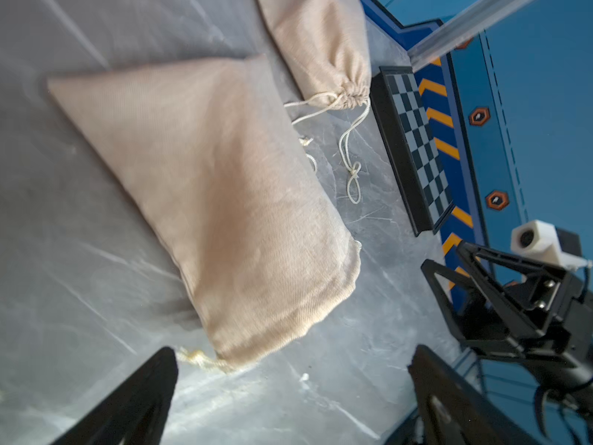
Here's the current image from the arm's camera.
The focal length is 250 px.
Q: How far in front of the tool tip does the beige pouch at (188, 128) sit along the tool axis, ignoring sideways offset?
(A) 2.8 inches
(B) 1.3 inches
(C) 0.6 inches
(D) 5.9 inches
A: (D) 5.9 inches
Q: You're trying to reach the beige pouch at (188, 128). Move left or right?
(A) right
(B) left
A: (B) left
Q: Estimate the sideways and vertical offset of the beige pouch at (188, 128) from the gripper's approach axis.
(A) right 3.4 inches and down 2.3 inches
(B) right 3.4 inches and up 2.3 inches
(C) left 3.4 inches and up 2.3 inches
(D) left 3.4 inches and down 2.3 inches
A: (C) left 3.4 inches and up 2.3 inches
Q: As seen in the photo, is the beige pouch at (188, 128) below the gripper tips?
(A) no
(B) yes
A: (A) no
